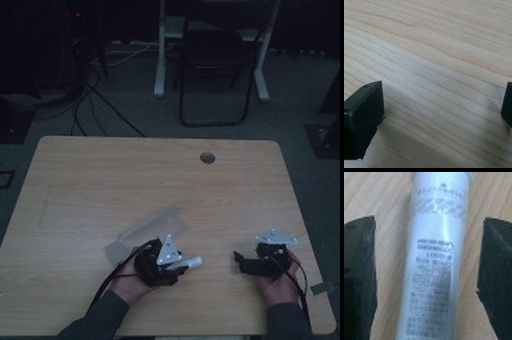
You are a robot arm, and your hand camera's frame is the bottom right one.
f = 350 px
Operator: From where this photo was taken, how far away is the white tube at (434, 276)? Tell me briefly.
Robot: 12.2 cm.
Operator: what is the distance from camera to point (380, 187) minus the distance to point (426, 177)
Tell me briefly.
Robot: 2.7 cm behind.
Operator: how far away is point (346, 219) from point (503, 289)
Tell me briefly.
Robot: About 9.0 cm.
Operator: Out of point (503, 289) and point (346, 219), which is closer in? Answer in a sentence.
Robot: It looks like point (503, 289) is nearer.
